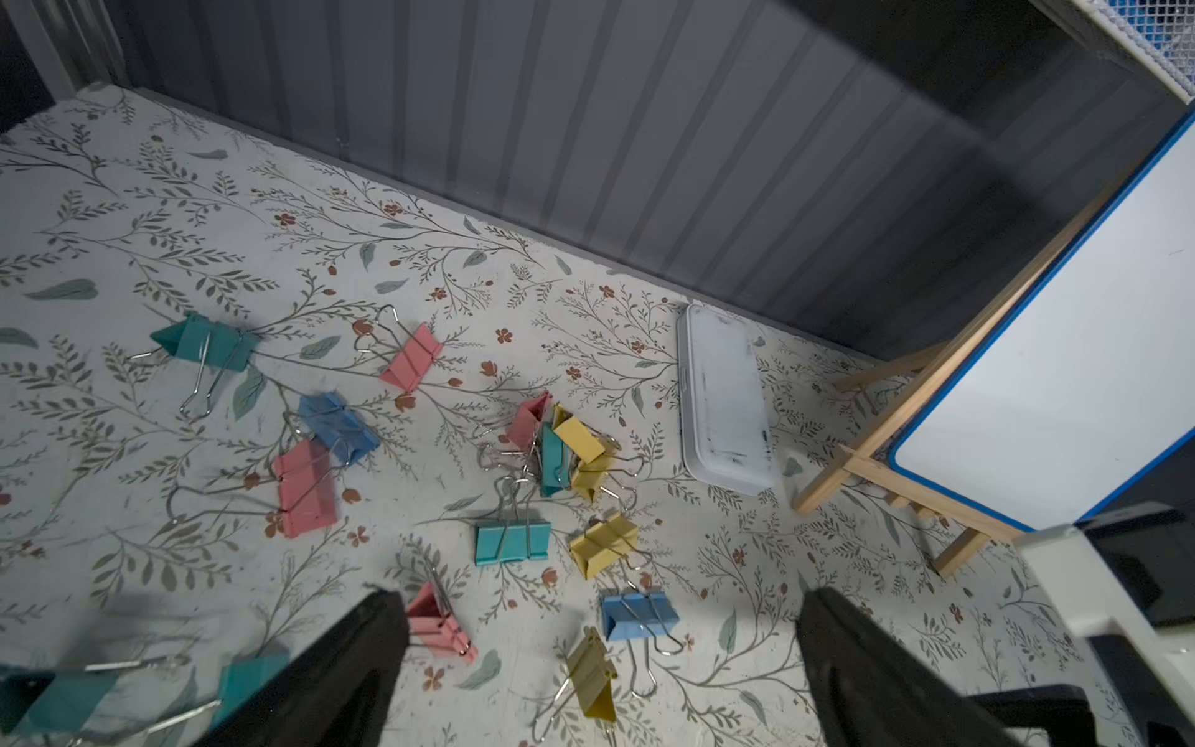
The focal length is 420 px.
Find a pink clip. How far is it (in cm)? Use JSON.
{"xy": [300, 468], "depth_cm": 26.2}
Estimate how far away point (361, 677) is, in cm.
8.0
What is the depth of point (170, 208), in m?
0.338
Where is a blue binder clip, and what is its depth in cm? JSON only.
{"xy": [508, 543], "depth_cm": 29.2}
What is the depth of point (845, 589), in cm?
39.2
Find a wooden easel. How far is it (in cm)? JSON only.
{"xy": [940, 359], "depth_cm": 34.7}
